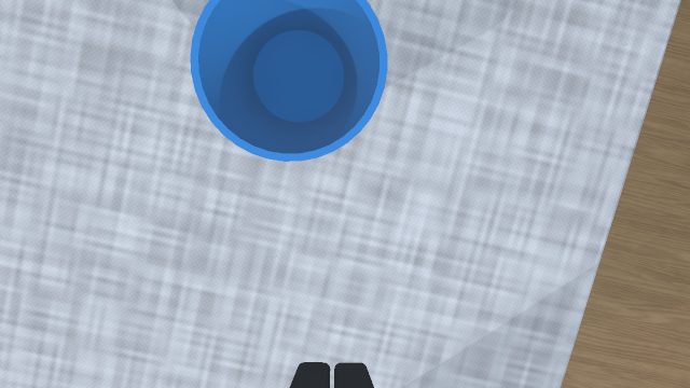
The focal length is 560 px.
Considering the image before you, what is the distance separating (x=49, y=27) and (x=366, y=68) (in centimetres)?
16.5

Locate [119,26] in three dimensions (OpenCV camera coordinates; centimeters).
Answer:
(-11.3, -8.4, 28.0)

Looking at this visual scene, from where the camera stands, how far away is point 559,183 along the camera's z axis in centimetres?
29.9

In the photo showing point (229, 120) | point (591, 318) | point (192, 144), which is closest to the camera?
point (229, 120)

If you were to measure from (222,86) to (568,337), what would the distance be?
0.750 ft

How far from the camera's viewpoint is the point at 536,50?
28.9 centimetres

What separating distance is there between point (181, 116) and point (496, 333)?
20.5 centimetres

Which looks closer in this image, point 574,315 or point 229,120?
point 229,120

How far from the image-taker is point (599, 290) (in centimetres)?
119.0

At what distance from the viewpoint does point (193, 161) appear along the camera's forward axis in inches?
11.45

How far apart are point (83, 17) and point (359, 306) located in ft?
0.672

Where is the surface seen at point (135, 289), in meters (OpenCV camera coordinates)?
(-0.112, 0.051, 0.299)

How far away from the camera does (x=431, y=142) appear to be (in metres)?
0.294

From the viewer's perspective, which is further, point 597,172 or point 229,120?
point 597,172

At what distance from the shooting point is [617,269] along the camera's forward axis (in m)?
1.185

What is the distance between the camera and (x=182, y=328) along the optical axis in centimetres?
30.3

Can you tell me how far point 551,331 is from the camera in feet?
1.018
